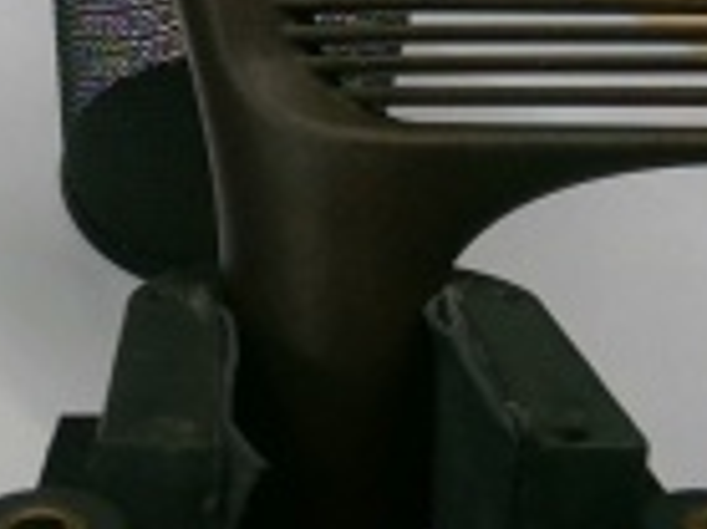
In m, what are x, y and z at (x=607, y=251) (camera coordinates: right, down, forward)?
(0.066, -0.003, 0.300)

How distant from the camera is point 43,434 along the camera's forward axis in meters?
0.241

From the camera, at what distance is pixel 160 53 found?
22.6 cm

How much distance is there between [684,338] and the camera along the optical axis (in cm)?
28.5

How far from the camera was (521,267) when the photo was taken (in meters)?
0.292

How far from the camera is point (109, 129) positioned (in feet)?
0.816

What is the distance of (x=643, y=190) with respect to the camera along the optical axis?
317mm

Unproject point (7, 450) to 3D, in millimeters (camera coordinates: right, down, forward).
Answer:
(-76, 41, 237)

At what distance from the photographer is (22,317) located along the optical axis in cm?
26.0

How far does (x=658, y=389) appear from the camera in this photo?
0.275 meters

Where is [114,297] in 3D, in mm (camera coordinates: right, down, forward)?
(-59, 8, 268)

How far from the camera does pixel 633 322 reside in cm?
28.6
